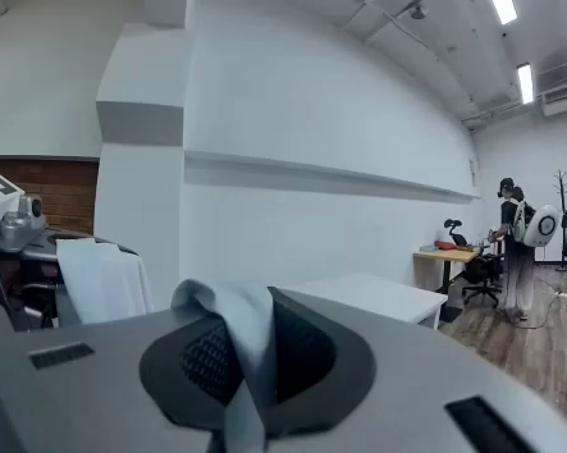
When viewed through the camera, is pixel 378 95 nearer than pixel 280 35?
No

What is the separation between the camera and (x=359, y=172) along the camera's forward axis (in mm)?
1375

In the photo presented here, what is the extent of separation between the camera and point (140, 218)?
74.4 cm

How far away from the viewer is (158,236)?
2.574 ft

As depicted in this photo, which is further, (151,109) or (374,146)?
(374,146)

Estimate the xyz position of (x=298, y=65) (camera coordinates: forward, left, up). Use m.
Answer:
(1.132, -0.136, 1.176)

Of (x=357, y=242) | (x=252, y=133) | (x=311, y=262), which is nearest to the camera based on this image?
(x=252, y=133)

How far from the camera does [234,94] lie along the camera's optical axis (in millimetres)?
941

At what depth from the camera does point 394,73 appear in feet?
5.659

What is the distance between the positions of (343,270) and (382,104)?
1.595 meters

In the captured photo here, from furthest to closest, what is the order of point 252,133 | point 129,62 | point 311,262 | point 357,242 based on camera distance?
1. point 357,242
2. point 311,262
3. point 252,133
4. point 129,62

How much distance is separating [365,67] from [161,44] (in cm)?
184.4

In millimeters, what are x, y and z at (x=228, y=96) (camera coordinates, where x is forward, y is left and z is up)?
(926, 313, 744)

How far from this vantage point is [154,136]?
71.7 centimetres

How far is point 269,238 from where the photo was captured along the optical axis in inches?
48.38

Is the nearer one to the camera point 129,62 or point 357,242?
point 129,62

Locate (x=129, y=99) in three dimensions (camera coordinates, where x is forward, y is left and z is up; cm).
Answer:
(55.2, 64.5, 51.5)

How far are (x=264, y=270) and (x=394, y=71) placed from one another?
266.1 centimetres

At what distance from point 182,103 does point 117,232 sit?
2.148 feet

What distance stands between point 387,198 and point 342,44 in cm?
159.7

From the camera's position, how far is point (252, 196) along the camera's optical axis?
1.169m

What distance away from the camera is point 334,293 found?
3.136 feet

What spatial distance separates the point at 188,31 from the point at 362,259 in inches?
79.26
